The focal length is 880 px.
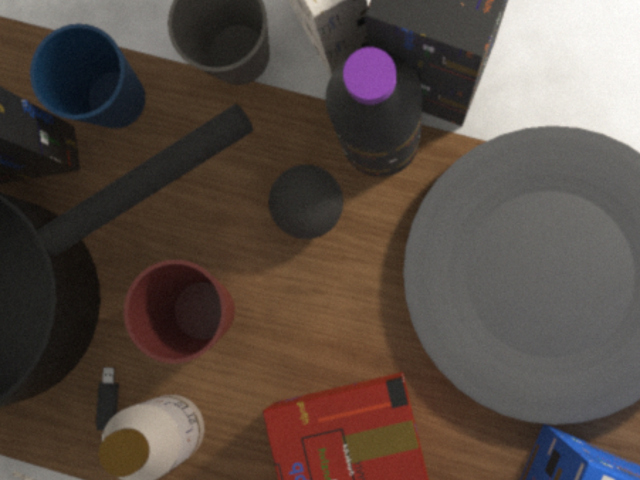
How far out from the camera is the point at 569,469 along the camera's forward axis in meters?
0.530

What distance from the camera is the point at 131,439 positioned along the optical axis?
574mm

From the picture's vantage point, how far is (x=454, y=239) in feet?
2.207

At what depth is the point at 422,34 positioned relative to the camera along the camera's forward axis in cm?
50.3

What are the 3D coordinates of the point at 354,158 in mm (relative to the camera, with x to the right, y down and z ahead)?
(25, -59, 635)

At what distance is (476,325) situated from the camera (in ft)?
2.194

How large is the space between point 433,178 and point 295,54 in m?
0.149

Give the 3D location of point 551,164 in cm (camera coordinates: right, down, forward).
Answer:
(17.7, -5.8, 66.7)

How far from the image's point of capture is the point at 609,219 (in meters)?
0.666

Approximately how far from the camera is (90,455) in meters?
0.698

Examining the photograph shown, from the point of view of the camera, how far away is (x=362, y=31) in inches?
23.73

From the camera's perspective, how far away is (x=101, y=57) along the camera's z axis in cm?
68.8

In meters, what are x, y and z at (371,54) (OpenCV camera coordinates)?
(0.029, -0.106, 0.502)

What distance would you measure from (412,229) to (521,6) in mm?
200
